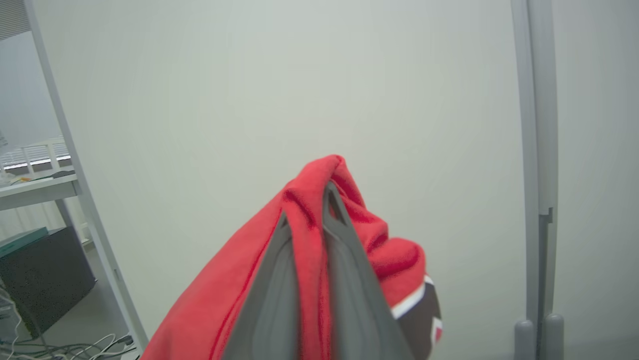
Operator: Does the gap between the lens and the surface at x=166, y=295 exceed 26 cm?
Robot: Yes.
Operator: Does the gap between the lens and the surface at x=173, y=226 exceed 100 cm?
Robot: No.
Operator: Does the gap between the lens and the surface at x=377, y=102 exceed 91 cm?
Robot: No.
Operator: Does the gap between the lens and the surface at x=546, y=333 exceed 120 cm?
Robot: No.
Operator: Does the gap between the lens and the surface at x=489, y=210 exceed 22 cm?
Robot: Yes.
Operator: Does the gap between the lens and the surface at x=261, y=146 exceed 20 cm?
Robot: Yes.
